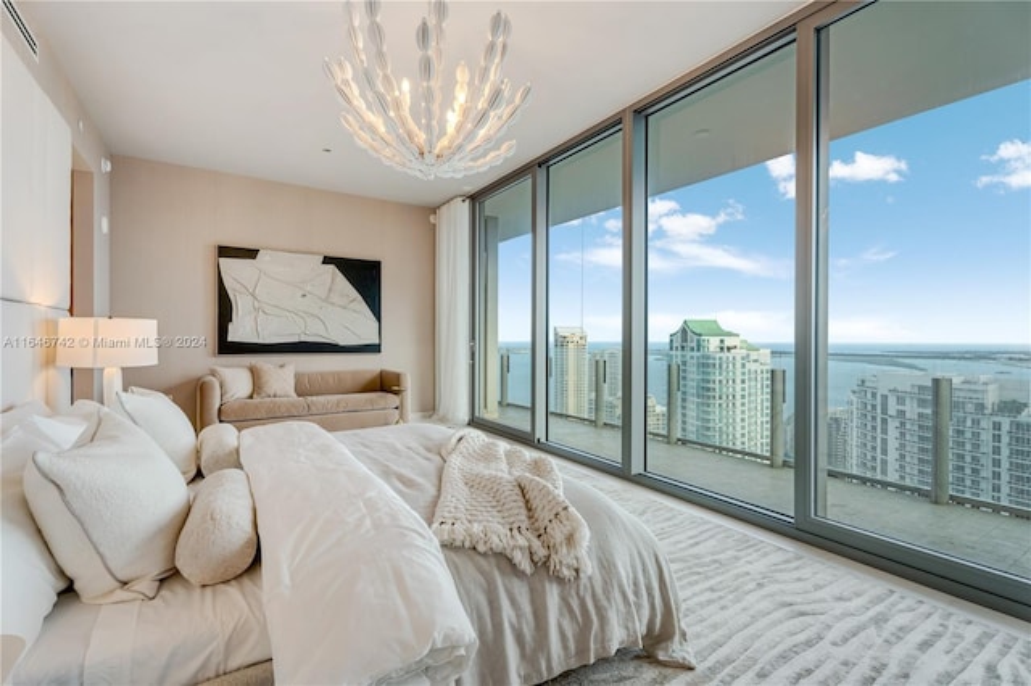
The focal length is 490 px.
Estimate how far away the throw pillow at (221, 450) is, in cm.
211.1
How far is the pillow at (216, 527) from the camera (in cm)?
123.9
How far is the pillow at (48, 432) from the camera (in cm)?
162.5
